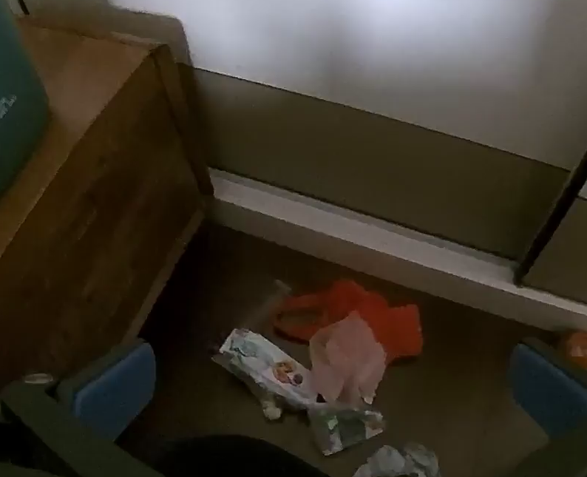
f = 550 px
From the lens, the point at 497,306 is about 34.6 inches away.
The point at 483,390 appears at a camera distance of 33.3 inches.
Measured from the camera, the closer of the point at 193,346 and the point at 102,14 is the point at 102,14.
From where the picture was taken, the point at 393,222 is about 34.8 inches away.
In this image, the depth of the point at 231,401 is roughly 34.0 inches.
